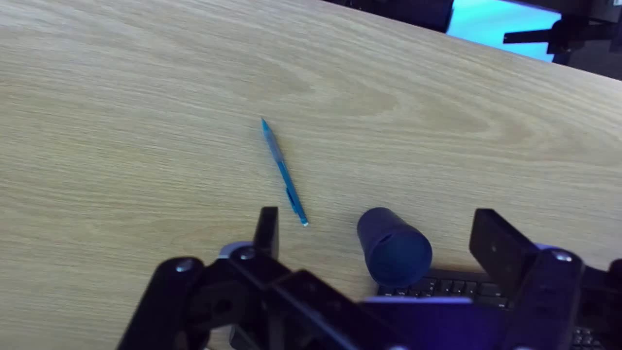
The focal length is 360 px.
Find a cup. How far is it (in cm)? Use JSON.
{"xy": [398, 257], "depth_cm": 39.4}
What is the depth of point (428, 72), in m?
0.412
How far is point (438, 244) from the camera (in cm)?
49.1
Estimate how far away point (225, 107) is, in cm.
40.1
